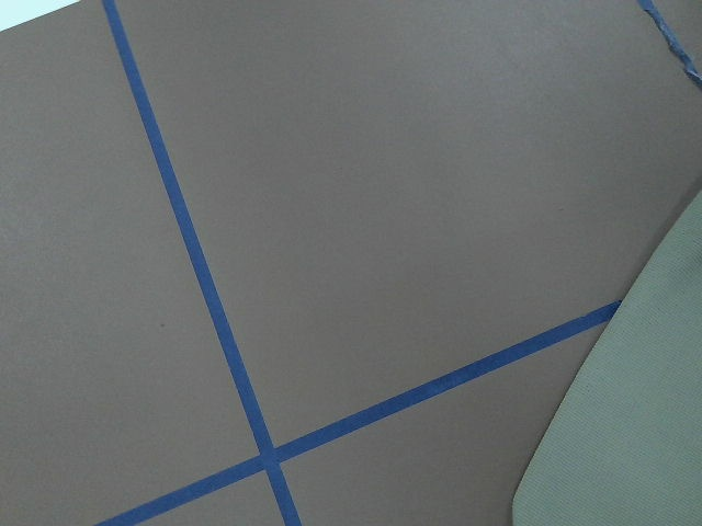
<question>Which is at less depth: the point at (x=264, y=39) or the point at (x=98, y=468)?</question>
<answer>The point at (x=98, y=468)</answer>
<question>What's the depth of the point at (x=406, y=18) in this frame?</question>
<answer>410 mm</answer>
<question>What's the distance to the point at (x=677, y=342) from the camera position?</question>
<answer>345 mm</answer>
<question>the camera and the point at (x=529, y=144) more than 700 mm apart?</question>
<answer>Nope</answer>
